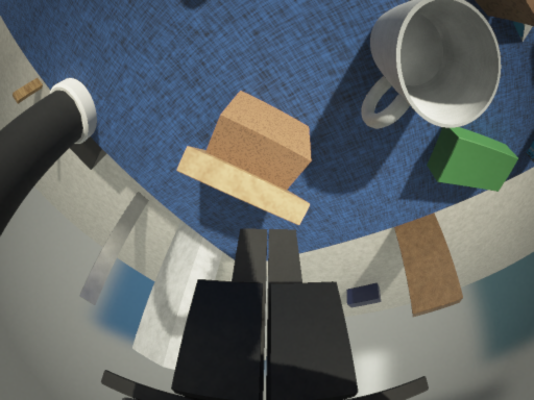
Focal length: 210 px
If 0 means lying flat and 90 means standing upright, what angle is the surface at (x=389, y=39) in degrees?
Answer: 87
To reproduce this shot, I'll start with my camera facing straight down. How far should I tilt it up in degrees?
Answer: 46
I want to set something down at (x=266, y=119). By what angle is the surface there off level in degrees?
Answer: 90
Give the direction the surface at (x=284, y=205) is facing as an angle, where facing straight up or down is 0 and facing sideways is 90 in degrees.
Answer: 38
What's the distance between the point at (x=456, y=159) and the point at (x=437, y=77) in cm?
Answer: 7.8
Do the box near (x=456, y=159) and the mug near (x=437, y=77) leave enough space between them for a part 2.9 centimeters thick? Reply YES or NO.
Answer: YES
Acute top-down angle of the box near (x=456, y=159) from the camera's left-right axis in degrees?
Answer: 2
